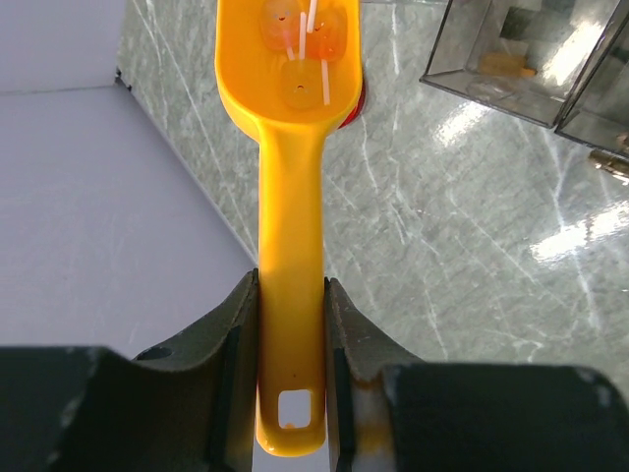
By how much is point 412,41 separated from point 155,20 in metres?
0.341

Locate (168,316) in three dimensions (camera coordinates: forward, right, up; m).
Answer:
(0.489, -0.184, -0.099)

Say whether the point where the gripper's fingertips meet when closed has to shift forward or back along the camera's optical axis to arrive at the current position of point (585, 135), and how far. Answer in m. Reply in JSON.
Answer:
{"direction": "forward", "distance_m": 0.053}

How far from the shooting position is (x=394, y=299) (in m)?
0.399

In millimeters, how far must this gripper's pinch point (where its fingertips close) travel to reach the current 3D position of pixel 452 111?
212

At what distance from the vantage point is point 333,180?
1.276 feet

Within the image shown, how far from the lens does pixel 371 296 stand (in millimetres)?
417

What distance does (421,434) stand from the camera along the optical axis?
3.4 centimetres

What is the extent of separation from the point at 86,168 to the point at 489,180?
0.507m

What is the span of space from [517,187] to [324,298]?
219 millimetres

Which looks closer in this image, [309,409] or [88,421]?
[88,421]

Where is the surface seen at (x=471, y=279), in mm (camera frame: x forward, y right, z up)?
(334, 138, -36)

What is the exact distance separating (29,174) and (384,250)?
17.81 inches

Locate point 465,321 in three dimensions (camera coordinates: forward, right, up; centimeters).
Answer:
(35.4, 14.1, -7.6)

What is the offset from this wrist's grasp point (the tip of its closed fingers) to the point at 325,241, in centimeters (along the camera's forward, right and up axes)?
(27.9, 2.0, 1.4)

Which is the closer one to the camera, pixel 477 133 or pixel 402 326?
pixel 477 133

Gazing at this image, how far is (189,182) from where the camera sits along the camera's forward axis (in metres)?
0.594

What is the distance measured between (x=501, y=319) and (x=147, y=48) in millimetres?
520

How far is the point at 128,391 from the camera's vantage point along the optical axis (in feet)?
0.136

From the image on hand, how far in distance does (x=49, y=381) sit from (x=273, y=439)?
0.343ft

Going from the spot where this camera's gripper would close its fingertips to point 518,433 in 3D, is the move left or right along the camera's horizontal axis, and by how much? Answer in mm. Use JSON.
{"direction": "right", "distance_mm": 22}

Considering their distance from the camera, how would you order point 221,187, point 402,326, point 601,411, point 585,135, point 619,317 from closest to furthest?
point 601,411 < point 585,135 < point 619,317 < point 402,326 < point 221,187

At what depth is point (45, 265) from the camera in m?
0.444

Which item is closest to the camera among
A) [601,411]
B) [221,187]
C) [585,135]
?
[601,411]

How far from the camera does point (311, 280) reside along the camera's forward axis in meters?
0.131

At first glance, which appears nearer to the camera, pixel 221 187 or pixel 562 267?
pixel 562 267

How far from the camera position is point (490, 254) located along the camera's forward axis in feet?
1.030
